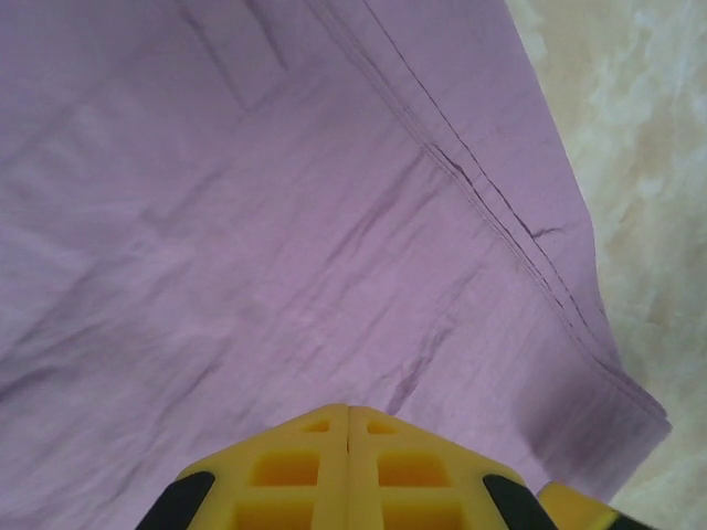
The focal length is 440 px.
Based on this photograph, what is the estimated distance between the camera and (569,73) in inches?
8.70

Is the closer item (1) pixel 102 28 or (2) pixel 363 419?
(2) pixel 363 419

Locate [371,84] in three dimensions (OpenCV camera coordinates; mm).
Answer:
(11, -78, 182)

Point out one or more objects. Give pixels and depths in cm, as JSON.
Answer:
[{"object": "cloth", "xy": [276, 222], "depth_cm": 18.4}]

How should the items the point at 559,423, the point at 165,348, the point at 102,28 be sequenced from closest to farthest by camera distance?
the point at 102,28 → the point at 165,348 → the point at 559,423

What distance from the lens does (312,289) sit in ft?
0.657

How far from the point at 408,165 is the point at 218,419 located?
5.62 inches

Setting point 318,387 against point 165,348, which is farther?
point 318,387

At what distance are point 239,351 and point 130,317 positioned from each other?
47 mm

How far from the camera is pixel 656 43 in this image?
23.8cm

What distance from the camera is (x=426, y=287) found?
222 millimetres

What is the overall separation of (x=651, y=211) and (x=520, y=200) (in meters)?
0.115

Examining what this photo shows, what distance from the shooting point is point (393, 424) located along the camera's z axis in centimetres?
8.1

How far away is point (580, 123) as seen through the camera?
9.21 inches

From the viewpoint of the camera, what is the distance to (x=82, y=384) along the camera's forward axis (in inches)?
6.43

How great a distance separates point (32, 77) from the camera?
138 millimetres

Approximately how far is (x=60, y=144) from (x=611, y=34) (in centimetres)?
26.1

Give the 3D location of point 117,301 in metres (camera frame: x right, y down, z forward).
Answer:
(-0.089, 0.013, 0.167)
